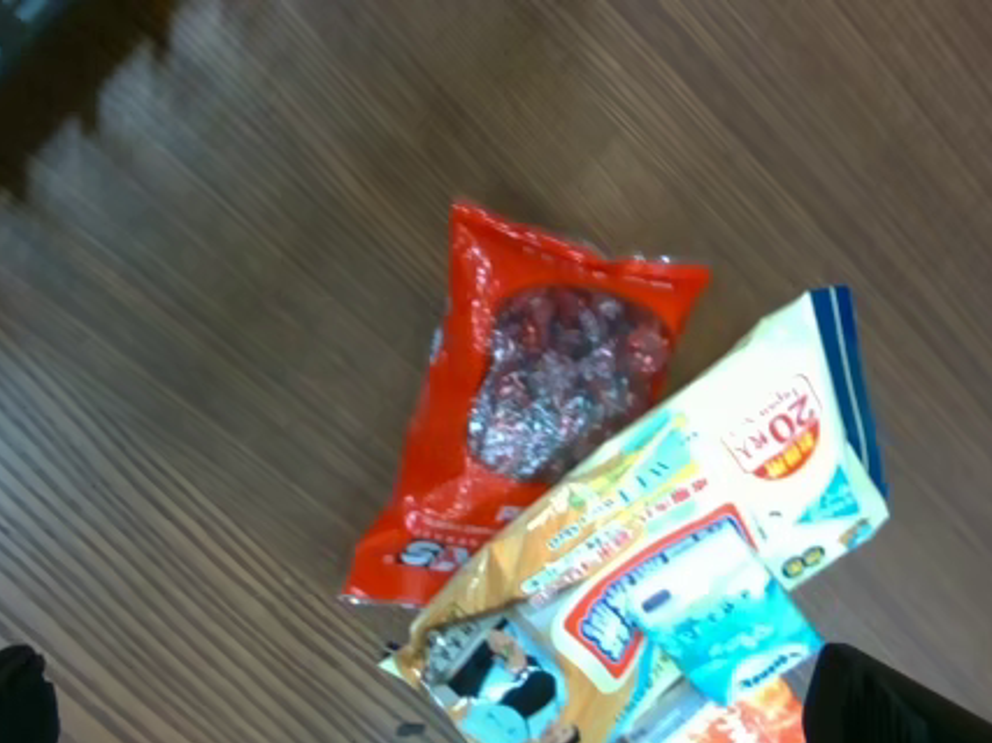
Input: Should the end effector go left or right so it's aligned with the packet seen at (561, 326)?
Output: Right
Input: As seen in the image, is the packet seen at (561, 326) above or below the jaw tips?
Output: Above
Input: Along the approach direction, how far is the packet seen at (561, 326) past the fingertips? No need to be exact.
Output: 0.19 m
